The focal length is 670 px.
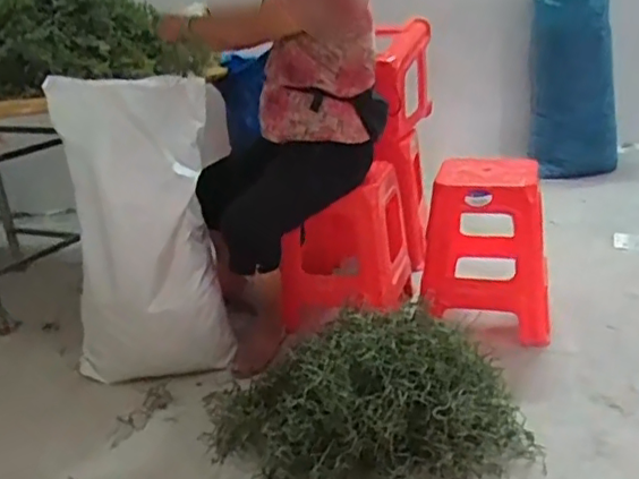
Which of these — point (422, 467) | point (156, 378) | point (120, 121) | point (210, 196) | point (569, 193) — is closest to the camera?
point (422, 467)

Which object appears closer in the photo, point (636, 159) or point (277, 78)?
point (277, 78)

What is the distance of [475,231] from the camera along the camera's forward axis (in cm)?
182.3

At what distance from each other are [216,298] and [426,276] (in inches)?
25.50

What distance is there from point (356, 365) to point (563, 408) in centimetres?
47.6

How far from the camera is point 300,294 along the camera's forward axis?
1863 millimetres

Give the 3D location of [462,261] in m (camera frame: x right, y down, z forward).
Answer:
(0.419, 0.063, 1.958)

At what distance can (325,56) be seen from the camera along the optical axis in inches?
64.63

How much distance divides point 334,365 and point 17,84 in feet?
4.065

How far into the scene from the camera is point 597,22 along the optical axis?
2405 mm

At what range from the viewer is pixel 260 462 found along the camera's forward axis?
1.391 meters

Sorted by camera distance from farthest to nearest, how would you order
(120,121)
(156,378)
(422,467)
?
(156,378) > (120,121) > (422,467)

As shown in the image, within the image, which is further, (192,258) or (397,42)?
(397,42)

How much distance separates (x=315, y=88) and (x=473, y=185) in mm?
457

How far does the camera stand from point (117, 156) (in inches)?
61.54

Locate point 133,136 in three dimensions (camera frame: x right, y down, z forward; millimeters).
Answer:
(-428, -237, 1545)

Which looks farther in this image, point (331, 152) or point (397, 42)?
point (397, 42)

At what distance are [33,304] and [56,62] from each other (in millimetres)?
763

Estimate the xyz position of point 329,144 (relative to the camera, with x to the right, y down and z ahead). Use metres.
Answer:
(0.024, -0.235, 1.659)

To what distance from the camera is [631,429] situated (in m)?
1.362

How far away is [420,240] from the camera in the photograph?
222.5 cm

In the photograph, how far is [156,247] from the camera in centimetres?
155.9

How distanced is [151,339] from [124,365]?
0.381ft
